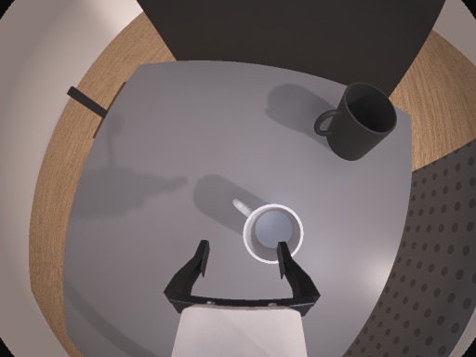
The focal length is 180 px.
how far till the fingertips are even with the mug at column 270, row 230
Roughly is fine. Around 12 cm forward.
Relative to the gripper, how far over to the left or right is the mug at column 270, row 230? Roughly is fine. Maybe 4 cm right.
